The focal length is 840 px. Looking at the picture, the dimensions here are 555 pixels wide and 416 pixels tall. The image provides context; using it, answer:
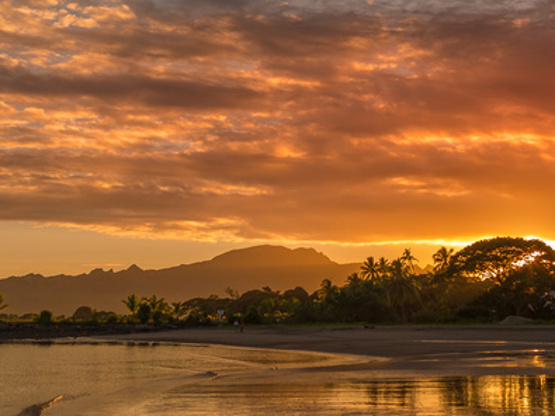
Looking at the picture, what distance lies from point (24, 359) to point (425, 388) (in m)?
45.6

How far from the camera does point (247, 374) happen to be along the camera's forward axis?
4157 centimetres

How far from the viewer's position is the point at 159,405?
27936 mm

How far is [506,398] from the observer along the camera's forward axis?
86.3 feet

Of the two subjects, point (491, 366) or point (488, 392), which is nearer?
point (488, 392)

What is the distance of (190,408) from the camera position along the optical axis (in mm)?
26458

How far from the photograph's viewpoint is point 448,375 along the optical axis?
35.8 m

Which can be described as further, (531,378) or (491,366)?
(491,366)

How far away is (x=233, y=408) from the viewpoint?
2584 centimetres

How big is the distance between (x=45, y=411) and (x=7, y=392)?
363 inches

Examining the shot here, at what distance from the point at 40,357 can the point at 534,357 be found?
40.9 meters

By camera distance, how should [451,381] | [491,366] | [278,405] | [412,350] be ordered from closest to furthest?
[278,405], [451,381], [491,366], [412,350]

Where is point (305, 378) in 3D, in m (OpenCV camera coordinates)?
(1.25, 7.51, 37.19)

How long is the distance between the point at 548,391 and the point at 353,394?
652cm

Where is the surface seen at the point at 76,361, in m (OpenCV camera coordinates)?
(-14.56, 11.16, 61.74)

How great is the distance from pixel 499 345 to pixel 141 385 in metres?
37.0

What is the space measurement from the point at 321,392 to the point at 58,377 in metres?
22.0

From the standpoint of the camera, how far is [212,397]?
29.7m

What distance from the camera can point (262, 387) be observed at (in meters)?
33.4

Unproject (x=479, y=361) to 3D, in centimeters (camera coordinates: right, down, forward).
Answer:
(1092, 831, 4531)

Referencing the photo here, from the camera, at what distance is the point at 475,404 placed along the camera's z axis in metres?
25.0

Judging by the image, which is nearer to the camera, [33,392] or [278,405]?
[278,405]

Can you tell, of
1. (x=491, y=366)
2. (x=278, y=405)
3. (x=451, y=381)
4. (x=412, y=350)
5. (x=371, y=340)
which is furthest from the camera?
(x=371, y=340)
